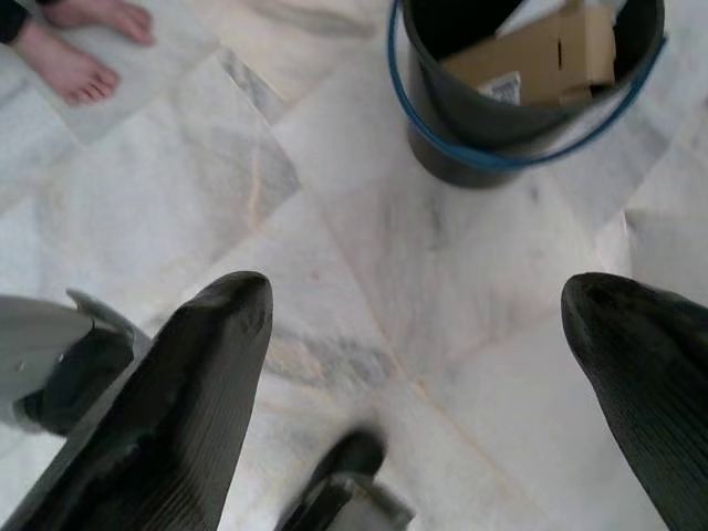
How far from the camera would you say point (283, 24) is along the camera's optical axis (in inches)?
32.62

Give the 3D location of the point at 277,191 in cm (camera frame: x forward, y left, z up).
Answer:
(75.6, 12.4, 11.4)

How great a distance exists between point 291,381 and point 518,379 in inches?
13.64

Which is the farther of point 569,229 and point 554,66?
point 569,229

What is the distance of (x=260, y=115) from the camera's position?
0.79m

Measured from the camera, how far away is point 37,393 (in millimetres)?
302

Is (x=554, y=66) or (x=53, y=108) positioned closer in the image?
(x=554, y=66)

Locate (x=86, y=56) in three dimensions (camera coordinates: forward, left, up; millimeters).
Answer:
(818, 483, 371)

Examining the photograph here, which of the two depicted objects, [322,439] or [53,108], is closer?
[322,439]

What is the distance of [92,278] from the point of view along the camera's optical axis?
74.0cm

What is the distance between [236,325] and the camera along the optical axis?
0.08 metres

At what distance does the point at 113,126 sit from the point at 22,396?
0.64 meters

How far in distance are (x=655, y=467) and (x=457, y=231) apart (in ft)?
2.21

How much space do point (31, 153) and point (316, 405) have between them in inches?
26.58

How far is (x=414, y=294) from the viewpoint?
709 millimetres

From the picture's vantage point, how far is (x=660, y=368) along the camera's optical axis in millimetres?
68

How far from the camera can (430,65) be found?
0.47m
